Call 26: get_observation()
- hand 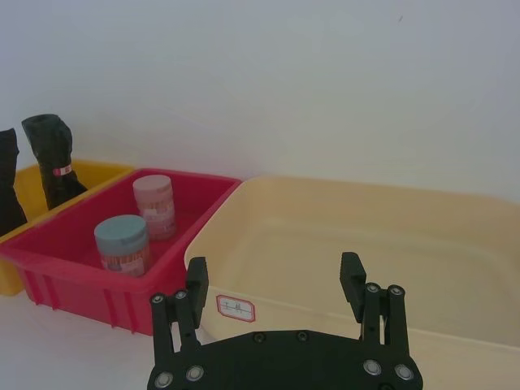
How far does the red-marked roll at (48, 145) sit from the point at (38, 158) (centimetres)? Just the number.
3

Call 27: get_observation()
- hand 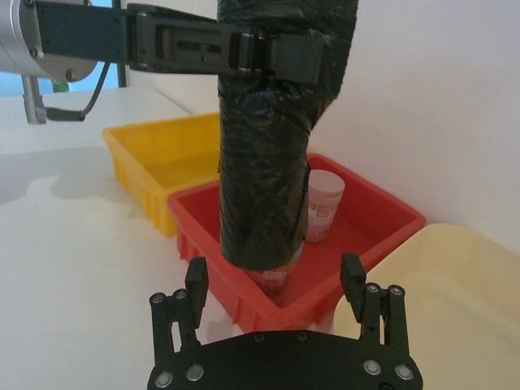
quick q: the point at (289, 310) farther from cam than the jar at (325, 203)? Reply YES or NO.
NO

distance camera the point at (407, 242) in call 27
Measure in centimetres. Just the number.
31

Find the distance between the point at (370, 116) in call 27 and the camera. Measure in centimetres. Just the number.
40

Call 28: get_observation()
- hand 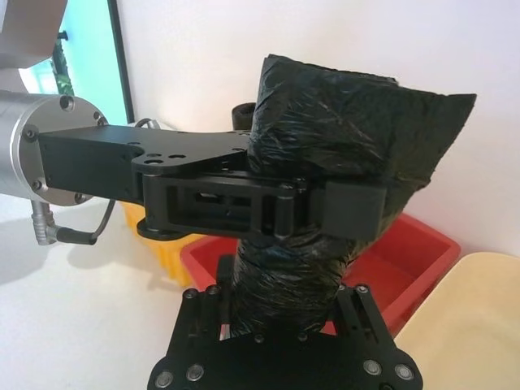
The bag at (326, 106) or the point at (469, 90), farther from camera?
point at (469, 90)

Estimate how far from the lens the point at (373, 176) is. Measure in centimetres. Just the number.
10

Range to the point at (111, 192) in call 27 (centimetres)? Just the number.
42

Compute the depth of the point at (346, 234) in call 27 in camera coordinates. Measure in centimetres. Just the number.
42

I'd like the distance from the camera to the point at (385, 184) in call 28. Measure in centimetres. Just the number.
10

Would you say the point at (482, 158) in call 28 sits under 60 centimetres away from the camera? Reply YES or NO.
YES

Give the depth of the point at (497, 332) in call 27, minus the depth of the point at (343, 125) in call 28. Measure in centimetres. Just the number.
23

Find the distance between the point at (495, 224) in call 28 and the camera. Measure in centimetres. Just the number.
32

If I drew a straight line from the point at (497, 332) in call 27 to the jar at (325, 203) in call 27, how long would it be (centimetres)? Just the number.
22

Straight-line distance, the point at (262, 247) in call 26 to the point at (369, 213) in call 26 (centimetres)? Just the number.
16

